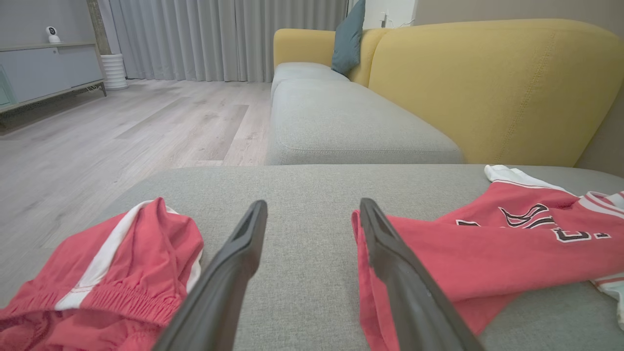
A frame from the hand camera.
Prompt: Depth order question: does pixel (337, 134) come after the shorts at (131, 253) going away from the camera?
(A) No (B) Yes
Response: B

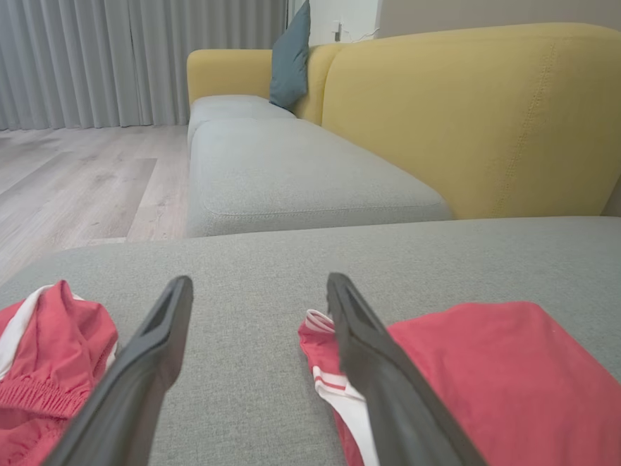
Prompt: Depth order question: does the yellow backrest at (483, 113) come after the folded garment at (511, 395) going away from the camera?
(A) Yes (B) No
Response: A

